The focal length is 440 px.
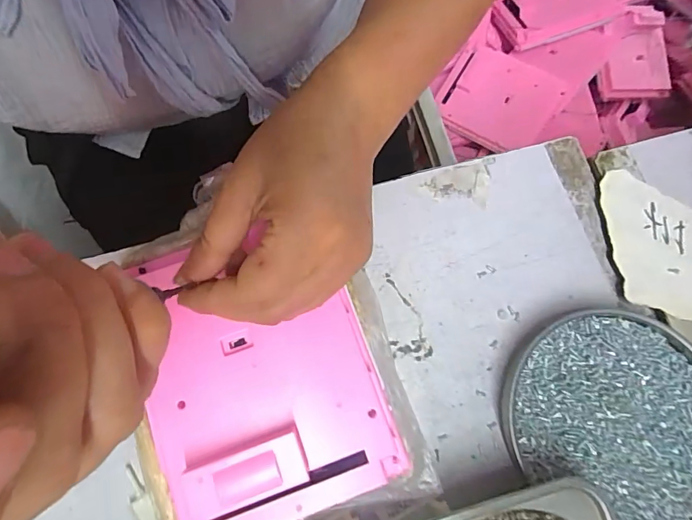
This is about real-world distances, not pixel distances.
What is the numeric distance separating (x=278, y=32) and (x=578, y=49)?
0.63m

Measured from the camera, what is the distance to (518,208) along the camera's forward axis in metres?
0.34

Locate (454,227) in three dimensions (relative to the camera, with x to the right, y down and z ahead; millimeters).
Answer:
(79, -26, 336)

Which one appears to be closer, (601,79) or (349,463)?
(349,463)

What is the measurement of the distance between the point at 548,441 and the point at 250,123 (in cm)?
32.2

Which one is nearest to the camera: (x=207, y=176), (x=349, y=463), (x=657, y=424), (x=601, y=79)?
(x=349, y=463)

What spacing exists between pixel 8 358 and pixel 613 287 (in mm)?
363

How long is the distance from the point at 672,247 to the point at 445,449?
21.7cm

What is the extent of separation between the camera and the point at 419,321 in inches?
12.69

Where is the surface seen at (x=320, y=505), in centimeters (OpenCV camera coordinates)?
(-1.5, 12.7, 24.4)

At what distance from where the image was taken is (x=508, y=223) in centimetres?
33.8

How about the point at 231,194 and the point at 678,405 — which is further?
the point at 678,405

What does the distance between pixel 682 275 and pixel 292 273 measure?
0.989 feet

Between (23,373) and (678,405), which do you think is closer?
(23,373)

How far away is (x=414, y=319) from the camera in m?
0.32

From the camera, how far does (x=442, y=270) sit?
330 millimetres

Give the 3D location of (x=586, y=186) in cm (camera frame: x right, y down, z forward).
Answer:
(18.0, -5.7, 35.0)

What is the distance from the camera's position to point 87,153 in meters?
0.35

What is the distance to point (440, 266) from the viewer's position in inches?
12.97

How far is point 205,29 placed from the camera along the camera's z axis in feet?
0.71

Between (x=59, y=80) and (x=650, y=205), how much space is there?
40.2 centimetres

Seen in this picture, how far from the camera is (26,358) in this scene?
0.08 m

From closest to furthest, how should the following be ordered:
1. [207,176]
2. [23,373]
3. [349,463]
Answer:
1. [23,373]
2. [349,463]
3. [207,176]
